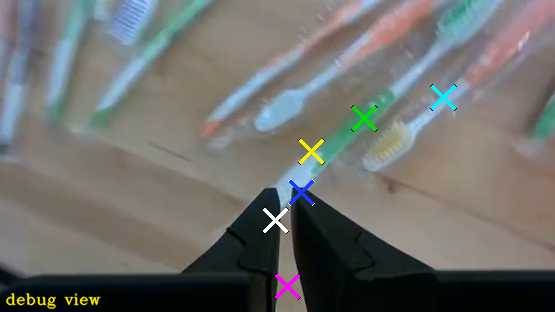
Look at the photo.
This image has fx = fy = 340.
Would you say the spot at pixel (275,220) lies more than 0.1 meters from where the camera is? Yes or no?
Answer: no
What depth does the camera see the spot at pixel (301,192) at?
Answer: 0.103 meters
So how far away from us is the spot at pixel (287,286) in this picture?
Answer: 0.225 meters
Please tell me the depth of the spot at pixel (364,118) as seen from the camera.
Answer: 0.190 meters
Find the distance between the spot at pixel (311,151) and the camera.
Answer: 0.200 meters
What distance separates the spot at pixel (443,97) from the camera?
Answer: 0.180 meters
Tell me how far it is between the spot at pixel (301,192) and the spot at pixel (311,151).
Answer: 0.099 meters
